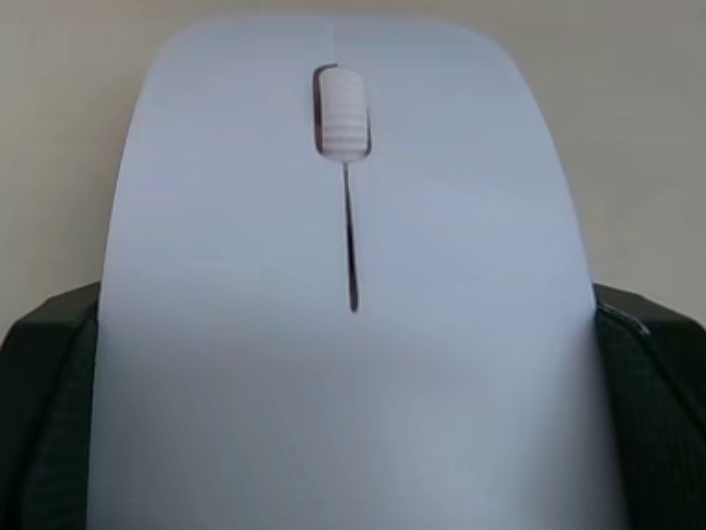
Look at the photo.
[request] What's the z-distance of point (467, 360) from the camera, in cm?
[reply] It's roughly 8.1 centimeters from the lens.
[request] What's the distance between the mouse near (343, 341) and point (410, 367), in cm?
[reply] Roughly 0.8 centimeters in a straight line.
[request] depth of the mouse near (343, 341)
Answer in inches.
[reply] It's roughly 3.1 inches from the lens.
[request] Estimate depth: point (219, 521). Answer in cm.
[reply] Around 7.2 centimeters.
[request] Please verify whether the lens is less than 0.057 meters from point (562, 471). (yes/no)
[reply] no
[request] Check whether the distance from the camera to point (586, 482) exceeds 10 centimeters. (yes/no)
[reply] no
